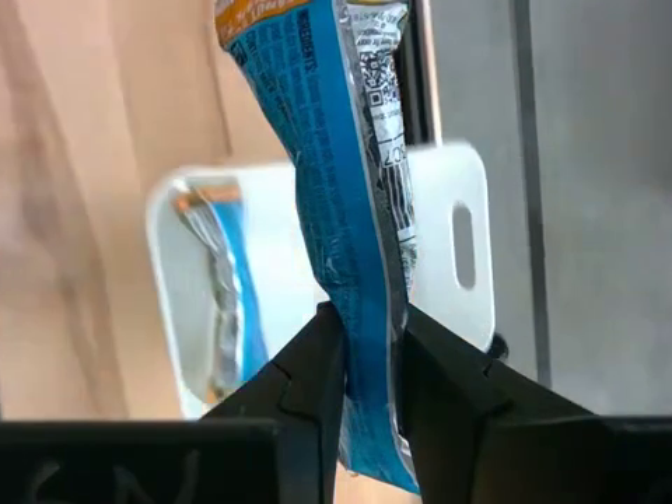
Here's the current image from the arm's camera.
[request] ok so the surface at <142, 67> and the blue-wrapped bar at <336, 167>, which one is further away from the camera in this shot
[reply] the surface at <142, 67>
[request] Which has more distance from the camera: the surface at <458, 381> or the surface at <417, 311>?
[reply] the surface at <417, 311>
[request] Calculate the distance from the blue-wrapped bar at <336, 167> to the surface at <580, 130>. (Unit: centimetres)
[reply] approximately 189.2 centimeters
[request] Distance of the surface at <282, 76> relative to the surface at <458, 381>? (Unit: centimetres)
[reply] approximately 5.7 centimeters
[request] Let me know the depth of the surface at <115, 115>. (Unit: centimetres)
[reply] approximately 25.7 centimeters
